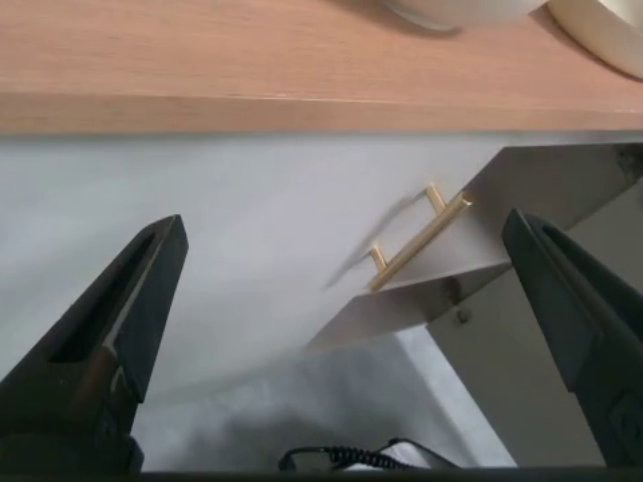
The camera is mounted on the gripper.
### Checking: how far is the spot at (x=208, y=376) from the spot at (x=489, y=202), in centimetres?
54.6 centimetres

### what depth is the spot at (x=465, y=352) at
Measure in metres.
0.873 metres

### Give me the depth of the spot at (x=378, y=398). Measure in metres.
0.940 metres

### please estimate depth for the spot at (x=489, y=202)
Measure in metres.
0.776 metres

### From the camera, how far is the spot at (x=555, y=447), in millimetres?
790 millimetres

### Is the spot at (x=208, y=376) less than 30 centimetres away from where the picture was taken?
no

